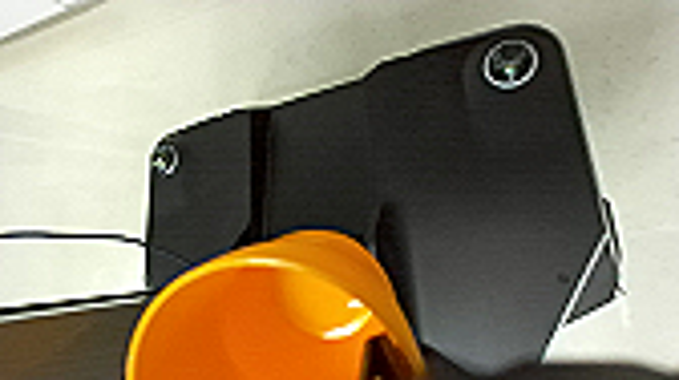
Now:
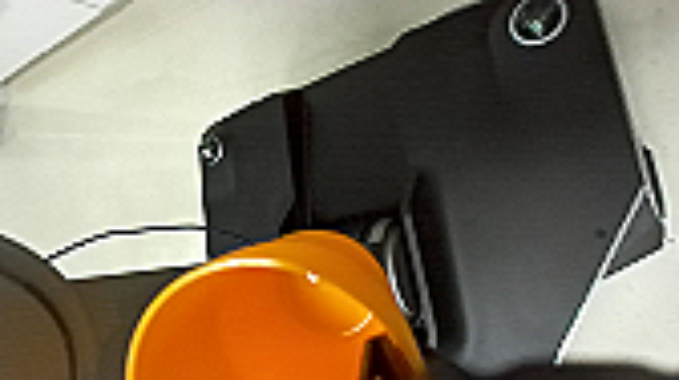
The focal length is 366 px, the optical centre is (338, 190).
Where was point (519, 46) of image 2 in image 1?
[491, 87]
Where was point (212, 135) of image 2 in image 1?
[168, 143]
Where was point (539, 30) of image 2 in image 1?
[511, 73]
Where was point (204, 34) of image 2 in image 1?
[173, 46]
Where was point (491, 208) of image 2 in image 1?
[456, 245]
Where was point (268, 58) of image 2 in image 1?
[238, 78]
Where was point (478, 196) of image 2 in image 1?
[444, 232]
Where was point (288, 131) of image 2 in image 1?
[252, 149]
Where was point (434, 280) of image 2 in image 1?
hidden
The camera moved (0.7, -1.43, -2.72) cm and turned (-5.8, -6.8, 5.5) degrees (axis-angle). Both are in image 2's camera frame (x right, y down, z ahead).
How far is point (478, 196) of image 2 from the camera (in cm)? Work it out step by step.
Same point in image 1: (444, 232)
Lens distortion: small
Corrected for the turn = (444, 232) rotated by (5.8, 6.8, -5.5) degrees = (494, 183)
Disparity in x = 494 - 478 = 16 px
Pixels from centre = 494 - 338 = 156 px
Depth = (focal length * move right - pixels from centre * move ahead) / disparity = (366 * 0.7 - 156 * (-2.72)) / 16 = (256.2 - (-424.32)) / 16 = 680.52 / 16 = 42.5 cm
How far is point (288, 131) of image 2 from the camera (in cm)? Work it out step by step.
Same point in image 1: (252, 149)
Lens distortion: small
Corrected for the turn = (252, 149) rotated by (5.8, 6.8, -5.5) degrees = (291, 119)
Disparity in y = 119 - 131 = -12 px
Pixels from centre = 119 - 190 = -71 px
Depth = (focal length * move down - pixels from centre * move ahead) / disparity = (366 * (-1.43) - (-71) * (-2.72)) / (-12) = (-523.38 - 193.12) / (-12) = -716.5 / (-12) = 59.7 cm
